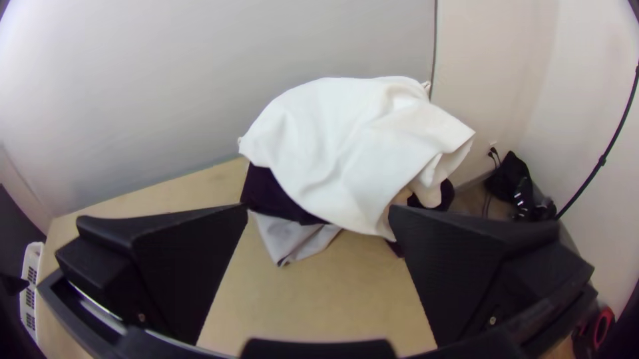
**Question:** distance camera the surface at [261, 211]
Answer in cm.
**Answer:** 32.4 centimetres or so.

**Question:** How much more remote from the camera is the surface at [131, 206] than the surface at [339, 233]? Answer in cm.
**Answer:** Estimated 7.9 centimetres.

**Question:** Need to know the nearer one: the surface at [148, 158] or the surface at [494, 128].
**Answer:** The surface at [148, 158], by the look of it.

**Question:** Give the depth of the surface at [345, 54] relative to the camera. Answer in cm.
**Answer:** Its depth is about 50.8 centimetres.

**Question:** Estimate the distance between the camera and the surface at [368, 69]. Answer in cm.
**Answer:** It's about 54.8 centimetres away.

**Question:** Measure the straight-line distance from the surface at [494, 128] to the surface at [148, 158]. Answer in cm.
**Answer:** Estimated: 140.9 centimetres.

